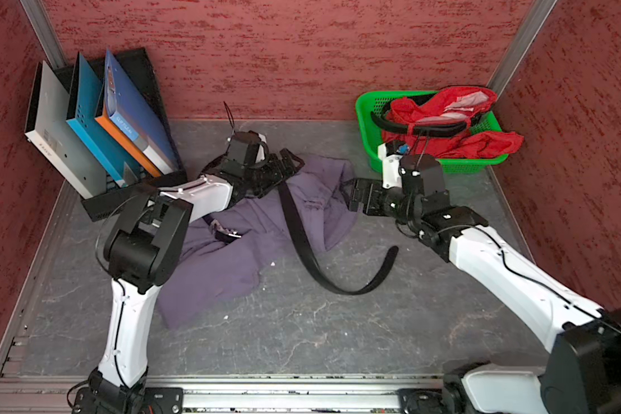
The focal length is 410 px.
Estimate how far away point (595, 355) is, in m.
0.414
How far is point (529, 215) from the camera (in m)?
1.024
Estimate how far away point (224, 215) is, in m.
0.975
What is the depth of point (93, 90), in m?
0.891
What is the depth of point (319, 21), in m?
0.997
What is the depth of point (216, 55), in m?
1.084
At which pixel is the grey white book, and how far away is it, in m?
(48, 130), 0.835 m
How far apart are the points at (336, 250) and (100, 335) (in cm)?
54.5
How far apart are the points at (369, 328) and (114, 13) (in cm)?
93.2
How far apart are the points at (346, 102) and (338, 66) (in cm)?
13.2
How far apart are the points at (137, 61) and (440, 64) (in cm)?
80.6
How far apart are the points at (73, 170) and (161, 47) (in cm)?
38.6
